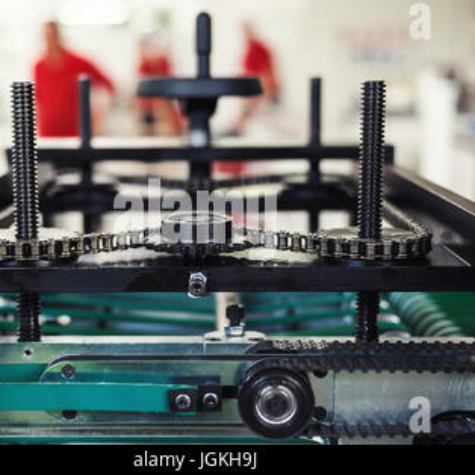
> Which is the closer of the two, the green hose or the vertical screw shaft near <371, 198>?
The vertical screw shaft.
> How wide does the circular black wheel near <276, 403> measure? Answer in m.
Approximately 0.057 m.
> Jaw opening for the green hose? Answer in m.
Approximately 0.041 m.
> What distance is there between the vertical screw shaft near <371, 198> and the circular black wheel near <276, 403>? Answer in m.
Approximately 0.203 m.
> the depth at the circular black wheel near <276, 403>? Answer in m.
Approximately 0.950 m.
> Give me the width of the vertical screw shaft near <371, 198>, please. Answer in m.
Approximately 0.018 m.
> Calculate the distance from the green hose near <422, 315> to the metal roller chain near <242, 239>. Answer in m.
Approximately 0.293 m.
